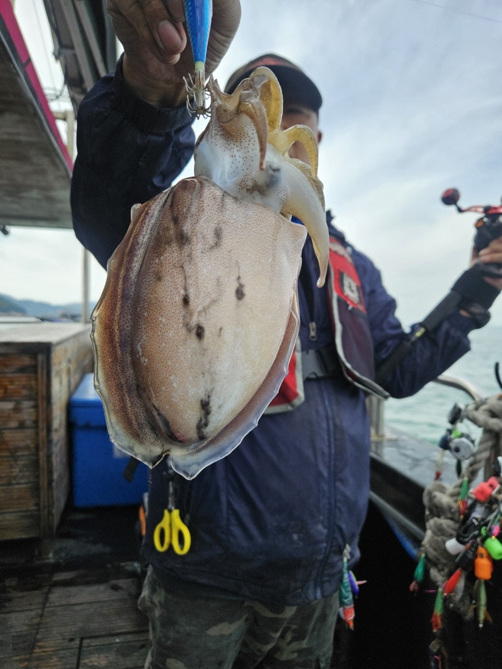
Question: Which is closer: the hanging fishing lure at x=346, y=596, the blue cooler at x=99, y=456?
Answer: Looks like the hanging fishing lure.

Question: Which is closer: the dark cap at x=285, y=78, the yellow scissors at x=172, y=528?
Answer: Looks like the yellow scissors.

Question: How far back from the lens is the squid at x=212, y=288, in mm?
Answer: About 403 millimetres from the camera.

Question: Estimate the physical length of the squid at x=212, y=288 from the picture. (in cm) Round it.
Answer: About 33 centimetres.

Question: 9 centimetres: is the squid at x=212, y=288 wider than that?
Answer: Yep.

